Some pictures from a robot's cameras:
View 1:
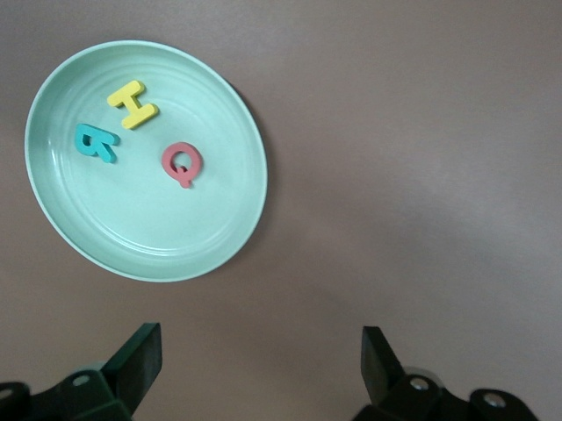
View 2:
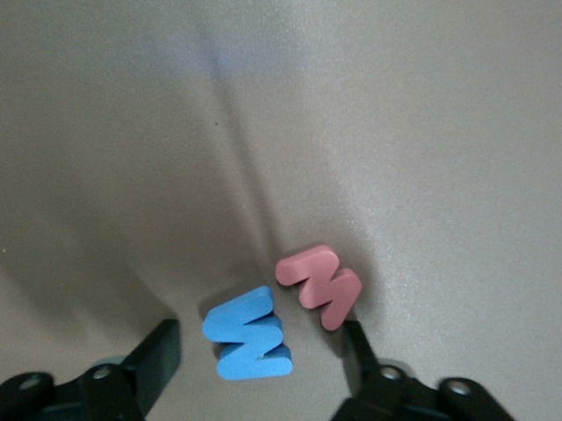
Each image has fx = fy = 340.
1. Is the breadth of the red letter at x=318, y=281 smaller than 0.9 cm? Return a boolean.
False
